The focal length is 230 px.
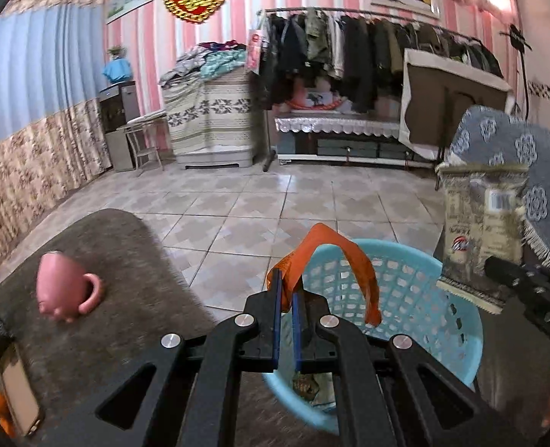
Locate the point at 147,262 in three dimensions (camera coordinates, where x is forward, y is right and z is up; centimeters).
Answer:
(28.6, -17.4, -5.4)

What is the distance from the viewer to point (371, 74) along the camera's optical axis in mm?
1298

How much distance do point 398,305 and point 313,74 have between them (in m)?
1.826

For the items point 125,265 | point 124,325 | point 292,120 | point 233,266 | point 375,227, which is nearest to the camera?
point 124,325

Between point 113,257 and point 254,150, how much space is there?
1790 mm

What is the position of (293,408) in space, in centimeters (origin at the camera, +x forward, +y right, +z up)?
(13.7, 1.2, -14.0)

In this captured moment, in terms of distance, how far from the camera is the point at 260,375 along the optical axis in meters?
0.167

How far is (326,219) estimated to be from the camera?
1234 millimetres

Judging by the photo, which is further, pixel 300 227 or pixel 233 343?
pixel 300 227

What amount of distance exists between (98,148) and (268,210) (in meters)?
2.377

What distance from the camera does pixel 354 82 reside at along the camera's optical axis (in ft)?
4.530

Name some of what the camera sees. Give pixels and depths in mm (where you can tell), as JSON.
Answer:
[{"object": "pink mug", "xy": [63, 287]}, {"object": "light blue plastic basket", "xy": [418, 280], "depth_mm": 274}, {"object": "orange wrapper", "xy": [349, 254]}, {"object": "clothes rack", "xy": [362, 51], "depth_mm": 1232}, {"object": "phone", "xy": [19, 390]}]

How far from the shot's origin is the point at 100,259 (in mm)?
274

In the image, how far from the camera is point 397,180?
63.41 inches

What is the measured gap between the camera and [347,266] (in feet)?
1.002

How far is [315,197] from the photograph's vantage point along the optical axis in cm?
145.3

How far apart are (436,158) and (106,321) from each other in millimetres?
1963

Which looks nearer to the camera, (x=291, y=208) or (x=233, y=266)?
(x=233, y=266)
